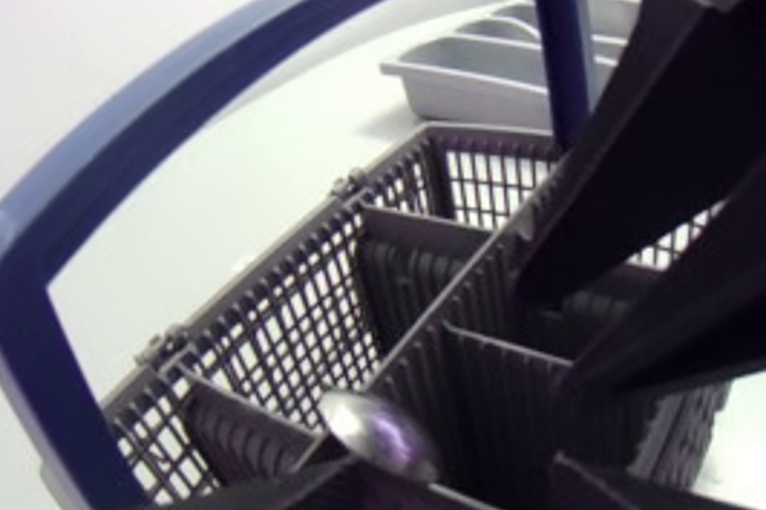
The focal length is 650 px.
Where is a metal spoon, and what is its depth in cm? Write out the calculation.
Position in the image: (372, 422)
Endpoints: (320, 402), (436, 460)
Size in the image = √((436 - 320)² + (460 - 402)²) = 130 px
True size ≈ 3.3 cm
Depth = focal length · true size / size in the image = 650 · 3.3 / 130 = 16.5 cm
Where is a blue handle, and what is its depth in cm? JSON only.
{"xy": [84, 177], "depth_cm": 8.7}
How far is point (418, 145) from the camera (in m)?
0.29
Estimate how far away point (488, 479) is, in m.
0.23
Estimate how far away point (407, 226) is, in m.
0.26
